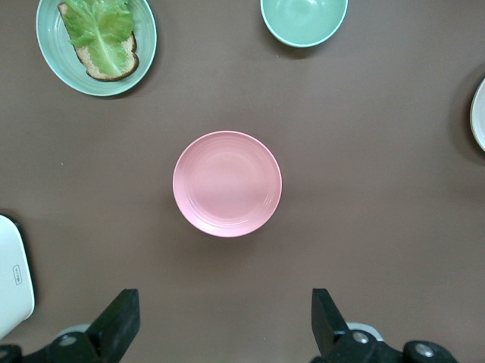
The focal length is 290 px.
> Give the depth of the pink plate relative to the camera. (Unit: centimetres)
55.0cm
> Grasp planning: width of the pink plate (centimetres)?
19.6cm
